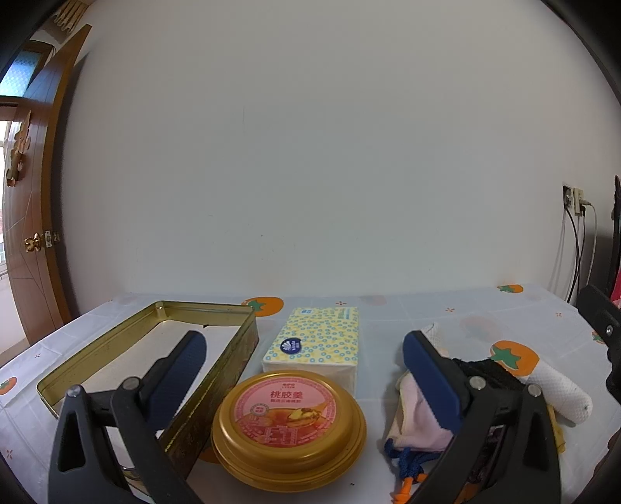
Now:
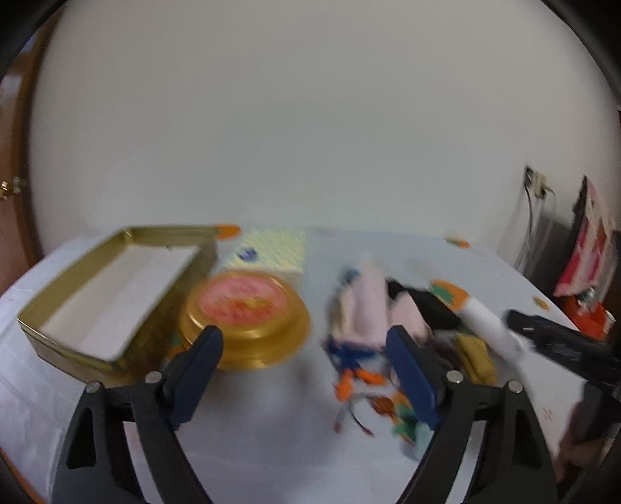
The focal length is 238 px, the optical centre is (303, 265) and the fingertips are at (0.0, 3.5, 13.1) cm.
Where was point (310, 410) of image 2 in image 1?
out of view
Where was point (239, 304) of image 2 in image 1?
[281, 417]
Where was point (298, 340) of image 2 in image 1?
[353, 457]
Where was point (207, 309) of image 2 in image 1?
[242, 422]
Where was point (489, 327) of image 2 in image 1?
[559, 393]
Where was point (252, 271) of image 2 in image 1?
[296, 368]
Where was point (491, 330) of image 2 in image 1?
[562, 396]
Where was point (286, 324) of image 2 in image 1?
[339, 443]
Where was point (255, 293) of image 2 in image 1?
[300, 400]
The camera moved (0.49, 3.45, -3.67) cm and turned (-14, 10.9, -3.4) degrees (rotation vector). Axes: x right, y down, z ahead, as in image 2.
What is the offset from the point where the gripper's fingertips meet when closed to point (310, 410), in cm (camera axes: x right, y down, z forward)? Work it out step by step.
In image 1: out of view, so can't triangulate
Estimated depth ~ 16.1 cm
Right of the camera ~ 0.6 cm
Down from the camera ~ 11.4 cm
From the fingertips = (right, down, depth) - fingertips = (0.6, 11.4, 16.1) - (0.0, 3.5, 13.1) = (0.6, 7.9, 3.0) cm
Between the fingers? no
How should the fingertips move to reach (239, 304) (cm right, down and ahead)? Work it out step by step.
In image 1: (281, 417)
Lens distortion: too large to triangulate
Estimated depth ~ 19.3 cm
Right of the camera ~ -5.4 cm
Down from the camera ~ 3.3 cm
From the fingertips = (right, down, depth) - fingertips = (-5.4, 3.3, 19.3) - (0.0, 3.5, 13.1) = (-5.4, -0.2, 6.2) cm
Between the fingers? no
